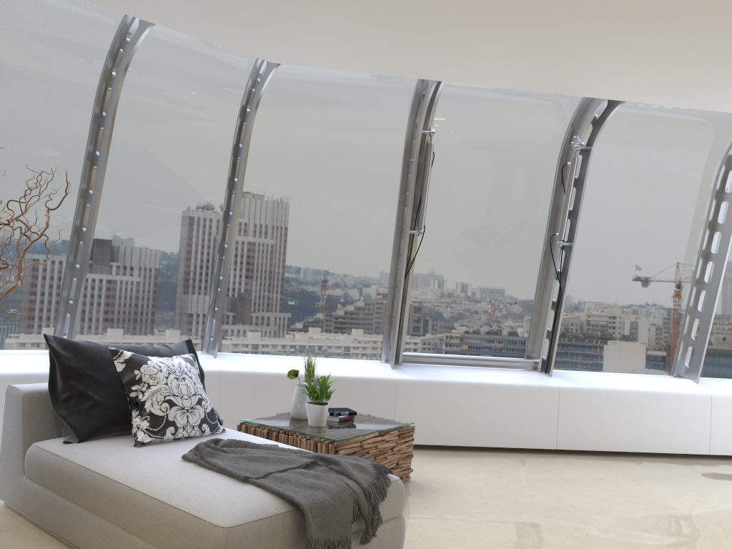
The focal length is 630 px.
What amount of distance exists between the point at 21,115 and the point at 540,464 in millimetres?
4919

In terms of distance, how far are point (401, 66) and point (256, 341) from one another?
2960 mm

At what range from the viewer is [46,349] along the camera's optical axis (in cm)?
510

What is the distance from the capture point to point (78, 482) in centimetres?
304

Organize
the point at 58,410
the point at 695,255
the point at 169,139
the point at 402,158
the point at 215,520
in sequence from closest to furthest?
the point at 215,520 < the point at 58,410 < the point at 169,139 < the point at 402,158 < the point at 695,255

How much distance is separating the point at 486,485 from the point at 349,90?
336 cm

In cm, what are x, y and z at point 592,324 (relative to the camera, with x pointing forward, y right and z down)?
(635, 227, 51)

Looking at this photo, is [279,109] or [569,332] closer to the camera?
[279,109]

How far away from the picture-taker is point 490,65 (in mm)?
4179

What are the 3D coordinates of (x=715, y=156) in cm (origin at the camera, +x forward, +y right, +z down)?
(601, 332, -112)

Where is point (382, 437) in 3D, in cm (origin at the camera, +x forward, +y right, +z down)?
(434, 11, 112)

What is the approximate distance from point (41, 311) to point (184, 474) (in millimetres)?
2784

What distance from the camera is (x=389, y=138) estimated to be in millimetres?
5676

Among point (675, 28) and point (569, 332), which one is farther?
point (569, 332)

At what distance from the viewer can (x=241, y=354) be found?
5.97 metres

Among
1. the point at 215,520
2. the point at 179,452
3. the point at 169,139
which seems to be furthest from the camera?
the point at 169,139

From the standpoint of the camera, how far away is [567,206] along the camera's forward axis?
571 centimetres

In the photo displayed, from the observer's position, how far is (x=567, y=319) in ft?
20.7

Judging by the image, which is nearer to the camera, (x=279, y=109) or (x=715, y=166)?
(x=279, y=109)

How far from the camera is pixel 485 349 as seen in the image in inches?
248

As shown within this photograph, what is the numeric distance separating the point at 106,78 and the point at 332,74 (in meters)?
1.74

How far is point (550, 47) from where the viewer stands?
3.84m

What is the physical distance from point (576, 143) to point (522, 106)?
1.90ft
